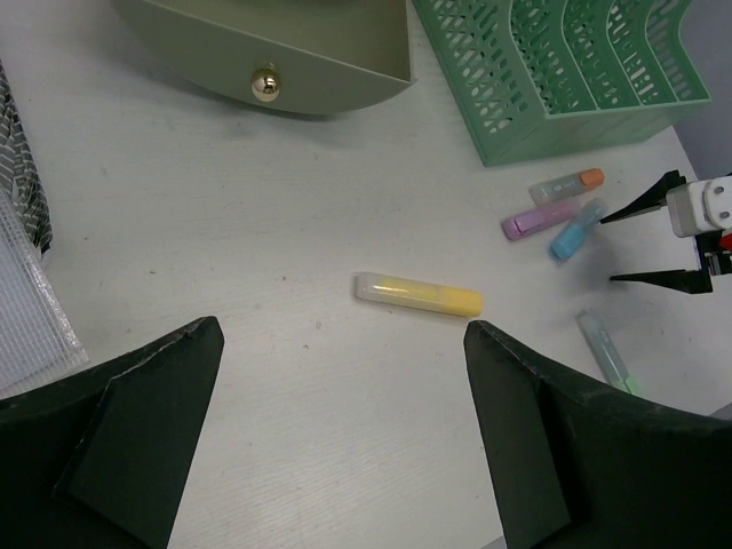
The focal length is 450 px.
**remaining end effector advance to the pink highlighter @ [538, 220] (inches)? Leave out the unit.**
10.5

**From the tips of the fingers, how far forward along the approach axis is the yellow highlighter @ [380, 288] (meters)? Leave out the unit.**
0.148

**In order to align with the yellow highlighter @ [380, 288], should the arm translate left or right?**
right

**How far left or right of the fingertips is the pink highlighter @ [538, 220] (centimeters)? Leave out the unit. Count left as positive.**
-19.4

